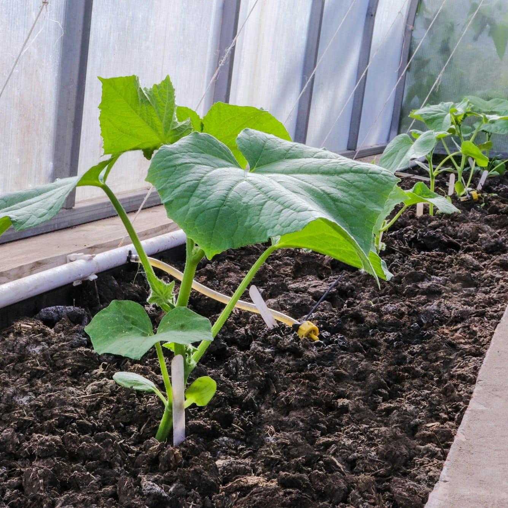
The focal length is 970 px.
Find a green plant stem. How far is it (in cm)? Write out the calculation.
Position in the image: (232, 303)
Opposite edges: (192, 361), (273, 245)
Size in the image = √((273 - 192)² + (361 - 245)²) = 141 px
Actual size ≈ 13.3 cm
Distance from the camera = focal length · actual size / size in the image = 970 · 13.3 / 141 = 91.5 cm
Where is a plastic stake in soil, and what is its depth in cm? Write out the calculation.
Position in the image: (178, 397)
Opposite edges: (177, 354), (178, 443)
Size in the image = √((178 - 177)² + (443 - 354)²) = 89 px
Actual size ≈ 8.4 cm
Distance from the camera = focal length · actual size / size in the image = 970 · 8.4 / 89 = 91.6 cm
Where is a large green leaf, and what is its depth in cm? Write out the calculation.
Position in the image: (265, 191)
Opposite edges: (146, 179), (387, 197)
Size in the image = √((387 - 146)² + (197 - 179)²) = 242 px
Actual size ≈ 18.5 cm
Distance from the camera = focal length · actual size / size in the image = 970 · 18.5 / 242 = 74.2 cm
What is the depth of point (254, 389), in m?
1.090
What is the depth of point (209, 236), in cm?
72.1
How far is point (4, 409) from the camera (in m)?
1.003
